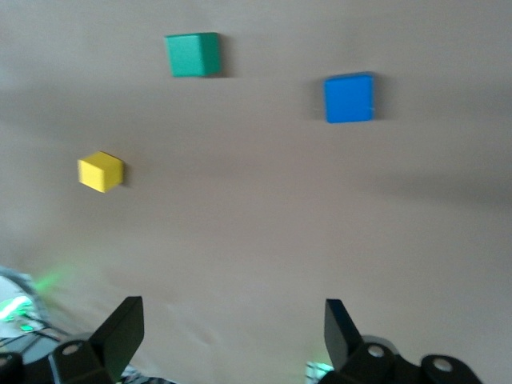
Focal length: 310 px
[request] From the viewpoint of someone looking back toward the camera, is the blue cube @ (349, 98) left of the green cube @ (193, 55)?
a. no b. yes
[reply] b
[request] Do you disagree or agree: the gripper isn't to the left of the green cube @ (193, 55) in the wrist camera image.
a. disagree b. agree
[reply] b
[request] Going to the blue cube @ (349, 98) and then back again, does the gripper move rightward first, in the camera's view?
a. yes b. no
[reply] a
